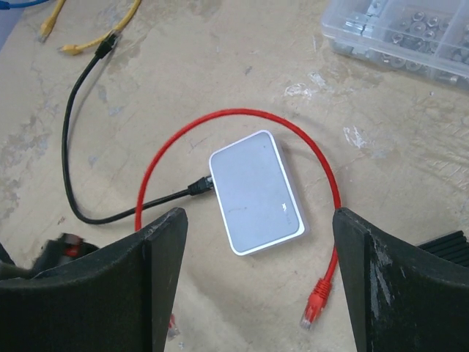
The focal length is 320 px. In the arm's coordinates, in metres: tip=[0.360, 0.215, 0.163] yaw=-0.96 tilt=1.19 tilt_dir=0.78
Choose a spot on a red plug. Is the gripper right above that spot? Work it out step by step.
Red plug: pixel (318, 297)
Going straight down, the gripper lands at: (323, 262)
Offset right in the picture ≈ -0.006 m
Offset up in the picture ≈ -0.029 m
Picture right, in the arm's axes = (cos(yaw), sin(yaw)) = (cos(-0.96), sin(-0.96)) = (0.574, -0.819)
Picture up, in the arm's axes = (-sin(yaw), cos(yaw)) = (0.819, 0.574)
Move = offset right · picture right + offset up · picture up = -0.006 · (0.574, -0.819) + (-0.029) · (0.819, 0.574) = (-0.027, -0.012) m
Target = tip + move = (0.360, 0.215) + (-0.027, -0.012) = (0.333, 0.203) m
Distance to move = √((-0.027)² + (-0.012)²) = 0.030 m
Lined up (within 0.02 m)? 0.030 ≥ 0.02, so no
